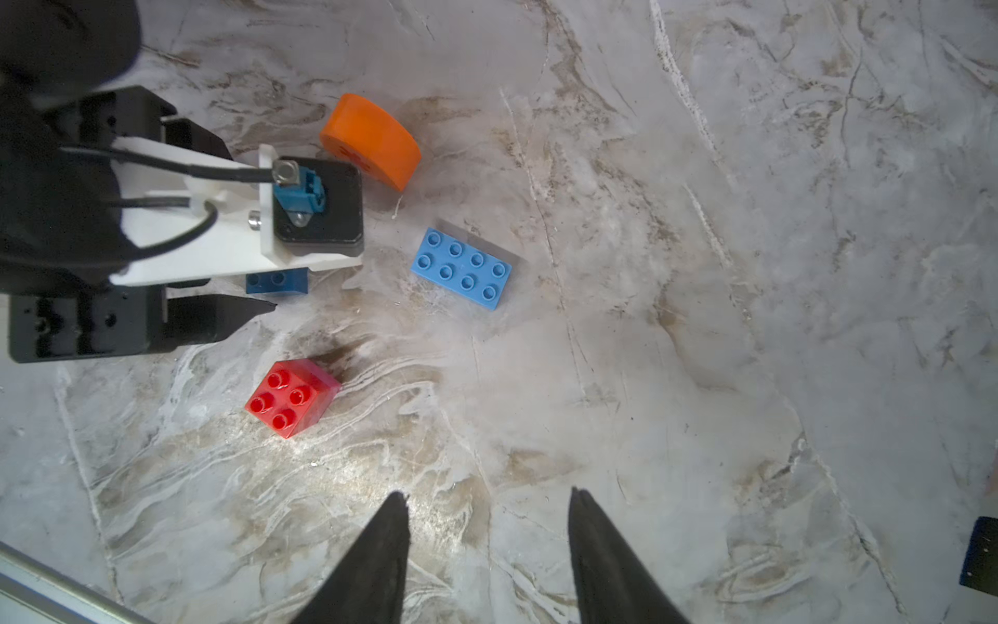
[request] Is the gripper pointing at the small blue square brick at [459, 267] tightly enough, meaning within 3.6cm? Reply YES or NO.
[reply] YES
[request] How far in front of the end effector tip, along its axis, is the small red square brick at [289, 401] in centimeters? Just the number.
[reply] 9.9
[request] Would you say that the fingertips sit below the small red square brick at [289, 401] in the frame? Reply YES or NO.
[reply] YES
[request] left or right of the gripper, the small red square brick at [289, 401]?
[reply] left
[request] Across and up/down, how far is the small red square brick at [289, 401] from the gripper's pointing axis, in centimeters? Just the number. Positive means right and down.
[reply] (-12.1, 5.0)
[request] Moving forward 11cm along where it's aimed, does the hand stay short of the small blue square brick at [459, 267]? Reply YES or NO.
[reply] YES
